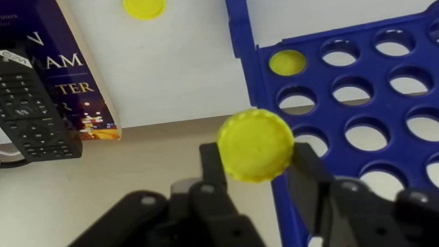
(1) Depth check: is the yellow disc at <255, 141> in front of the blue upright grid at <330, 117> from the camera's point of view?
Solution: yes
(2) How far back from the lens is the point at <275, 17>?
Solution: 334 mm
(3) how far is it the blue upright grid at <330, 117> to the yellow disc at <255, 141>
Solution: 95 mm
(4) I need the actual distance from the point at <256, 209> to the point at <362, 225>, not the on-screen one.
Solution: 348 mm
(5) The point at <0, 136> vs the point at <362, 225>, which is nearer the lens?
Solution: the point at <362, 225>
